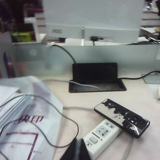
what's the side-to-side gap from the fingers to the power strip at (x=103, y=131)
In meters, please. right: 0.038m
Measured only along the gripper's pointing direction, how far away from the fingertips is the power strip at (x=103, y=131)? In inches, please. 9.8in
